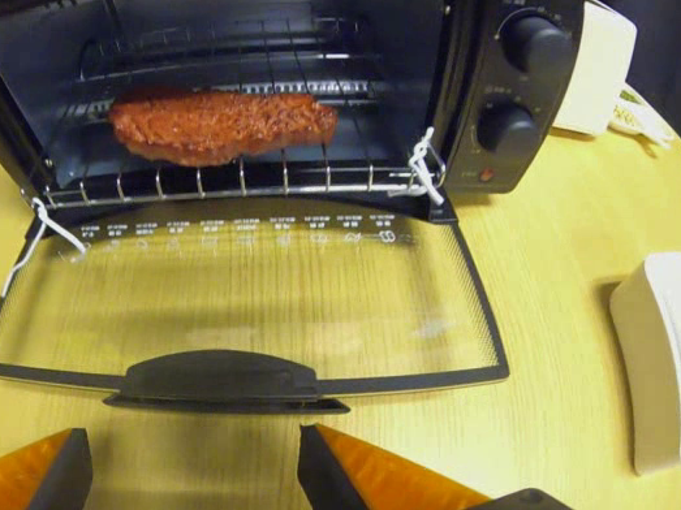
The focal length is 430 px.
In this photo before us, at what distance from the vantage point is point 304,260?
0.267 metres

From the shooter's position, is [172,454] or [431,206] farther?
[431,206]

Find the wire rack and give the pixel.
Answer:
(241, 177)

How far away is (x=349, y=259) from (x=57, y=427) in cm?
21.5

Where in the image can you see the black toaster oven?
[254, 81]

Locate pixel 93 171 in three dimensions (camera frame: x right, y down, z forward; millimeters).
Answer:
(-171, -72, 260)

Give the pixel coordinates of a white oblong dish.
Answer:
[671,361]

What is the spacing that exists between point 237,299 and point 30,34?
234mm

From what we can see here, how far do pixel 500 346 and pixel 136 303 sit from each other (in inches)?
8.95

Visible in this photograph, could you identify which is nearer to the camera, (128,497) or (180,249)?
(128,497)

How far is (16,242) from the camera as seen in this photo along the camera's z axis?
0.256 metres

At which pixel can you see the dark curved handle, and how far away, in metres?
[228, 383], 0.202 metres

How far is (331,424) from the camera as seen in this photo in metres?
0.213

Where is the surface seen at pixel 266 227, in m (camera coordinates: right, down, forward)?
(-0.049, -0.021, 0.279)

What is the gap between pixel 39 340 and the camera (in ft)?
0.710

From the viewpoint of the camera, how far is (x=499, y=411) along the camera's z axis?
22.1cm

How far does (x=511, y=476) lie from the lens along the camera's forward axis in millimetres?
198

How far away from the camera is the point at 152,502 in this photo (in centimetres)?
17.5

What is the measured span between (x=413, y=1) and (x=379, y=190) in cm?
13.1

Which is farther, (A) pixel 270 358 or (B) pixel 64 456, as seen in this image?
(A) pixel 270 358

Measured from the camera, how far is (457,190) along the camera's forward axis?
0.270 metres
